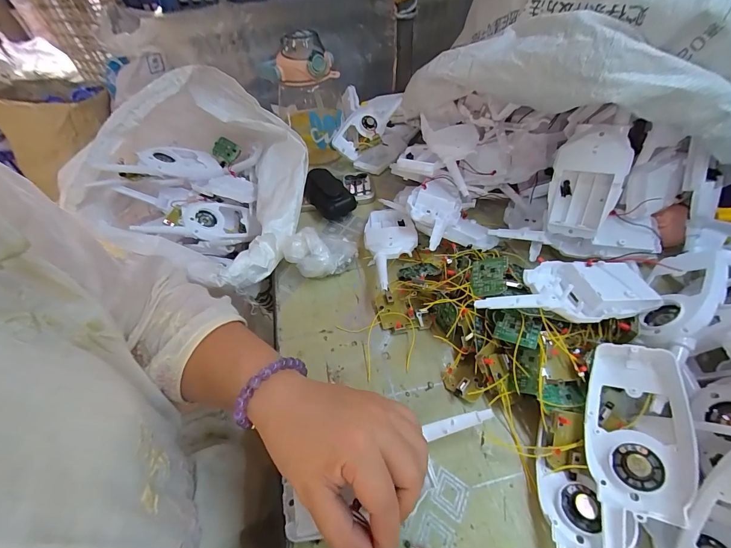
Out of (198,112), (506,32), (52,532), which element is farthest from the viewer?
(198,112)

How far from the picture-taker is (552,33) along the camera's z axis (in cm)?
29.2

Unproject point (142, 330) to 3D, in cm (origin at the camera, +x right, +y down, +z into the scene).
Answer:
(-19.0, 4.8, 28.6)

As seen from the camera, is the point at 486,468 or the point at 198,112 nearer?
the point at 486,468

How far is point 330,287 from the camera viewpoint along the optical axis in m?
0.40

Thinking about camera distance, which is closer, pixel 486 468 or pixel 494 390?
pixel 486 468

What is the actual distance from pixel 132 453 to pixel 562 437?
0.963 feet

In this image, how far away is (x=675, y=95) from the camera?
0.26 m

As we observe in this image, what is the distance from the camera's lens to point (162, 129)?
0.53m

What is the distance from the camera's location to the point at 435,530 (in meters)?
0.24

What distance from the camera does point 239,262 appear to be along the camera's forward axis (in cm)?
38.5

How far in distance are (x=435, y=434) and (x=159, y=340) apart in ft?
0.78

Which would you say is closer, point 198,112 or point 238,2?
point 198,112

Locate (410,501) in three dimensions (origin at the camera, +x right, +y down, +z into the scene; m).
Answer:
(0.027, 0.136, 0.200)

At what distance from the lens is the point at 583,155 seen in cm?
32.9

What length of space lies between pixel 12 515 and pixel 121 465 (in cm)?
4.9

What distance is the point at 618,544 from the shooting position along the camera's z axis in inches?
8.33

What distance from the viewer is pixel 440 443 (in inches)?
10.83

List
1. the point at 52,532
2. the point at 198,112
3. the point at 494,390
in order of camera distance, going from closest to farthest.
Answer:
the point at 52,532, the point at 494,390, the point at 198,112

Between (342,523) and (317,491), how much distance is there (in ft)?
0.07

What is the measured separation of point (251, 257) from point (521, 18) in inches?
14.84

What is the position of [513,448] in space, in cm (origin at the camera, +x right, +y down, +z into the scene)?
(11.8, 13.9, 26.7)

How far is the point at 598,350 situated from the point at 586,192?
6.98 inches
